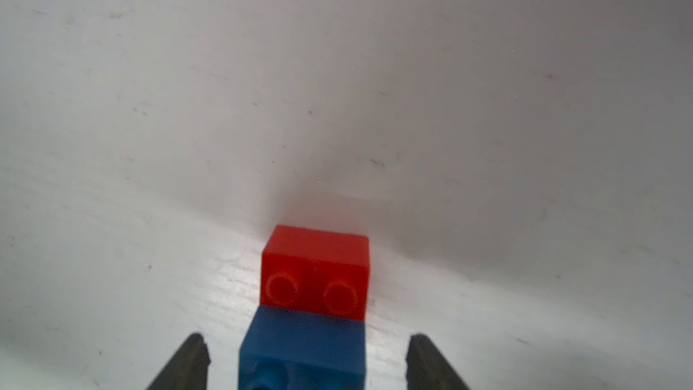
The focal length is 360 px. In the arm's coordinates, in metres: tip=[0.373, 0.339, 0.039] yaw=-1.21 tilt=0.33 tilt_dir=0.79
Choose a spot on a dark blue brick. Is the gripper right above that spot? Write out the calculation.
Dark blue brick: pixel (302, 388)
Going straight down, the gripper lands at: (300, 357)
Gap right in the image ≈ 0.001 m
Gap up in the image ≈ -0.003 m
Image right, in the arm's axes = (cos(yaw), sin(yaw)) = (cos(-1.21), sin(-1.21)) = (0.353, -0.936)
Image up, in the arm's axes = (-sin(yaw), cos(yaw)) = (0.936, 0.353)
Move = gap right · image right + gap up · image up = 0.001 · (0.353, -0.936) + (-0.003) · (0.936, 0.353) = (-0.002, -0.002) m
Target = tip + move = (0.373, 0.339) + (-0.002, -0.002) = (0.371, 0.337) m
Distance to move = √((-0.002)² + (-0.002)²) = 0.003 m
Lined up (within 0.02 m)? 0.003 < 0.02, so yes
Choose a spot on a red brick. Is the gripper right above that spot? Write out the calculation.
Red brick: pixel (312, 269)
Going straight down, the gripper lands at: (300, 357)
Gap right in the image ≈ 0.002 m
Gap up in the image ≈ 0.019 m
Image right, in the arm's axes = (cos(yaw), sin(yaw)) = (cos(-1.21), sin(-1.21)) = (0.353, -0.936)
Image up, in the arm's axes = (-sin(yaw), cos(yaw)) = (0.936, 0.353)
Move = gap right · image right + gap up · image up = 0.002 · (0.353, -0.936) + 0.019 · (0.936, 0.353) = (0.018, 0.005) m
Target = tip + move = (0.373, 0.339) + (0.018, 0.005) = (0.391, 0.344) m
Distance to move = √(0.018² + 0.005²) = 0.019 m
Lined up (within 0.02 m)? 0.019 < 0.02, so yes
